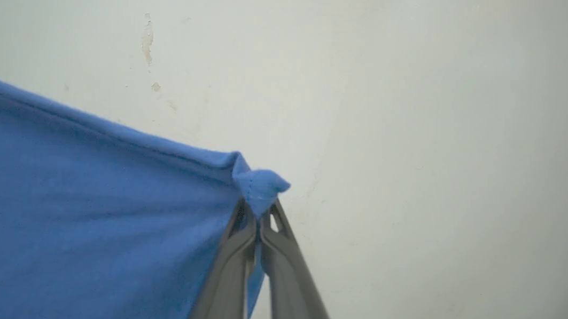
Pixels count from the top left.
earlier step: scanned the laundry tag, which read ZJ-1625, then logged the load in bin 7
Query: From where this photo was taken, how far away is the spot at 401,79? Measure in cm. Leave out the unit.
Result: 48.5
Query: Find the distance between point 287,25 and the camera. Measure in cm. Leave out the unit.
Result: 46.9
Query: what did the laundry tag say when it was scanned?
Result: ZJ-1625
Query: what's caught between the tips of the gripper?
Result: a bunched-up corner of the blue cloth is between the gripper's tips.
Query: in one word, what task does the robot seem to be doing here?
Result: folding
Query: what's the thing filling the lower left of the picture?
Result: a piece of blue cloth
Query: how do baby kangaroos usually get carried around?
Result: they ride in their mother's pouch.
